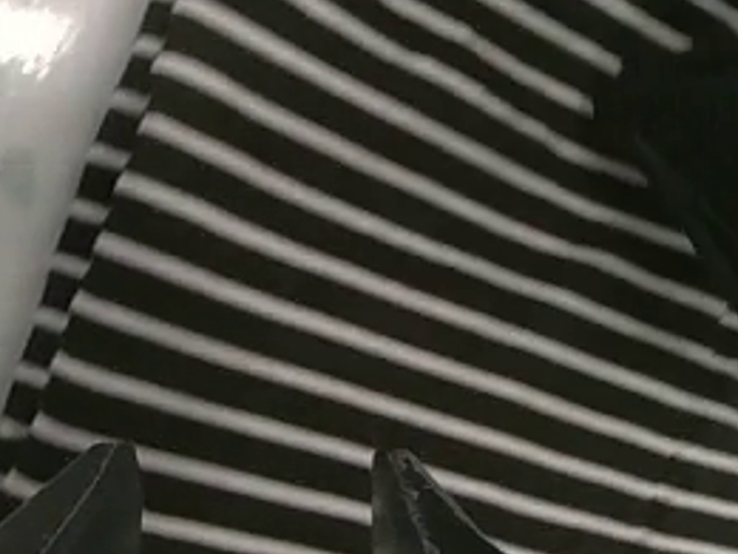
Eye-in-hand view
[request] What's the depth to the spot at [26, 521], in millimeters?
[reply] 111 millimeters.
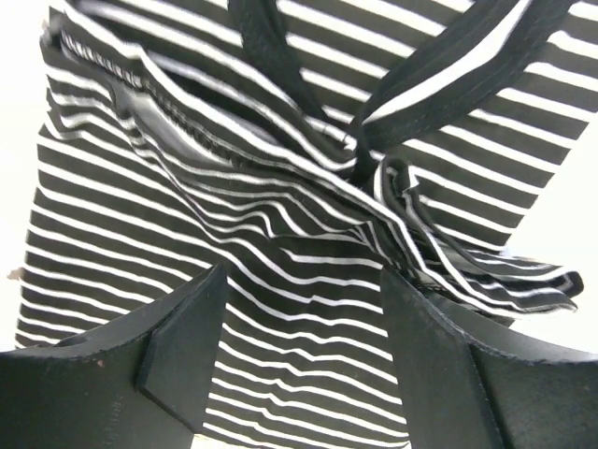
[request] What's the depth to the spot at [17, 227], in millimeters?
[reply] 175 millimeters.
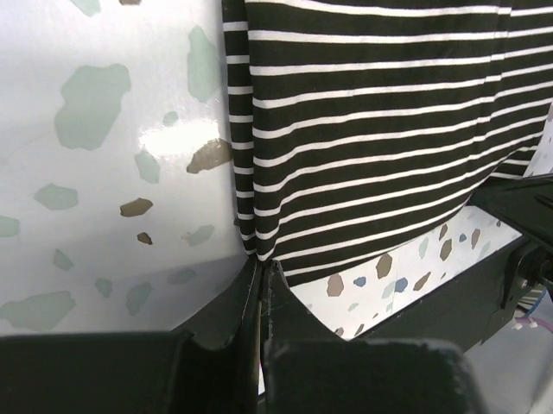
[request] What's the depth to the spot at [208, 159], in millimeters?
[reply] 121 millimeters.
